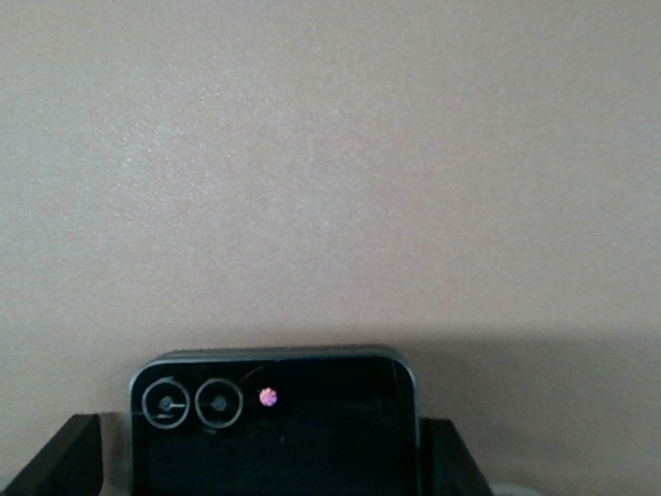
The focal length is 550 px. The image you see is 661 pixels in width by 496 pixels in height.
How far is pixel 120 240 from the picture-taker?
15.2 centimetres

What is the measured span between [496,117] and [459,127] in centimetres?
1.1

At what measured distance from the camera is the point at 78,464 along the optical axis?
0.132 metres

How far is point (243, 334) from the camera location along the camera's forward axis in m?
0.151

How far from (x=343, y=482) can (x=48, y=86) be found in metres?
0.137

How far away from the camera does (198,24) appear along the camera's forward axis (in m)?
0.155

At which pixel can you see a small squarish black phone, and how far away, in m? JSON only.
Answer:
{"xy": [274, 458], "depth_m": 0.136}

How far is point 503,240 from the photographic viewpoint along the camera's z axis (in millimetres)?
152

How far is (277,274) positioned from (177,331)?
3.2 centimetres

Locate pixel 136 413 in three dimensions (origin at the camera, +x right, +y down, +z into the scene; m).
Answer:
(-0.049, 0.042, 0.136)

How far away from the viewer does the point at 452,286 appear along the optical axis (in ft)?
0.496

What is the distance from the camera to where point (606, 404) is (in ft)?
0.490

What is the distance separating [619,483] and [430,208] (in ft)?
0.288

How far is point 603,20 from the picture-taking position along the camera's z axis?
0.154 m

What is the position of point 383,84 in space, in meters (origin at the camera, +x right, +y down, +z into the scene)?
(0.015, -0.046, 0.154)
